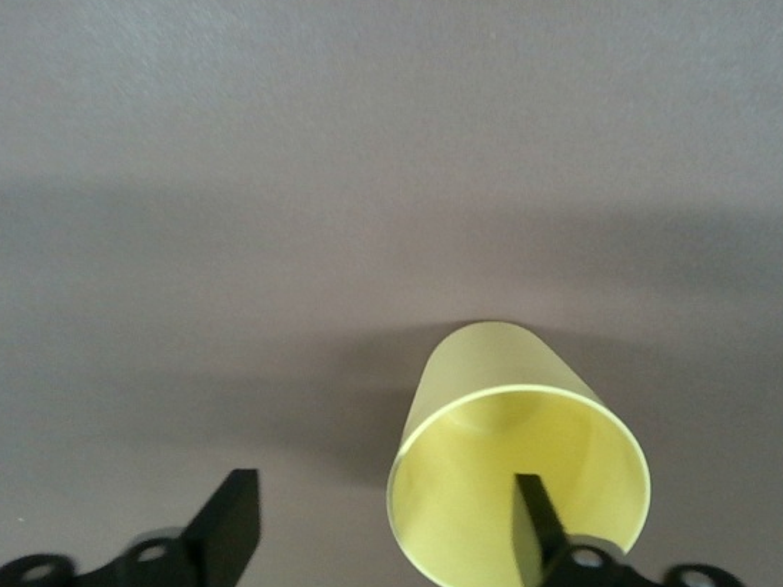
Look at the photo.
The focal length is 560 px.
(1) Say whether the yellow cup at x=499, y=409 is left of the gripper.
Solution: No
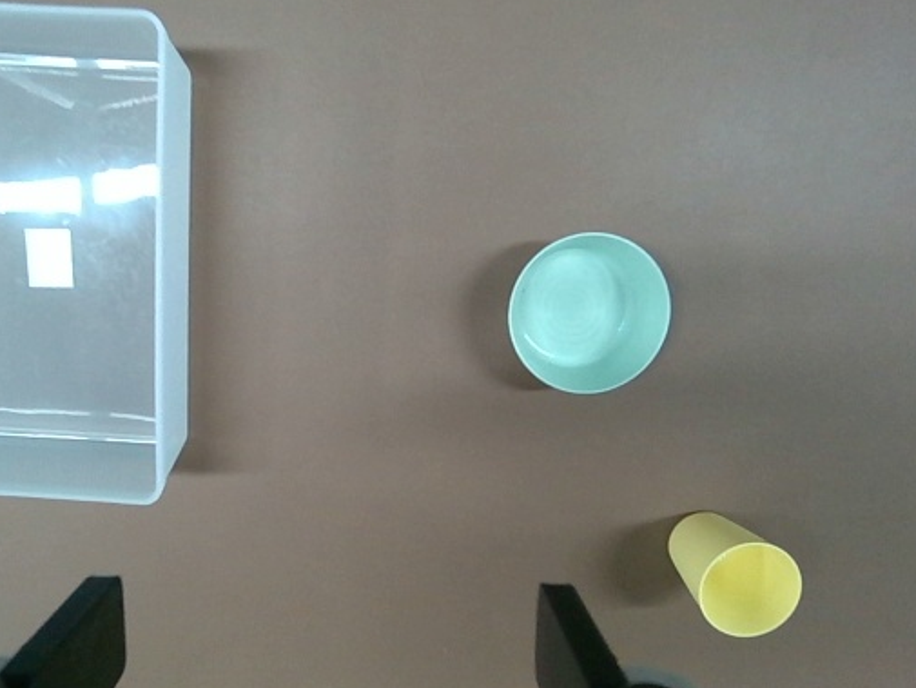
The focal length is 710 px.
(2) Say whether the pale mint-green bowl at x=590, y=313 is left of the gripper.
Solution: No
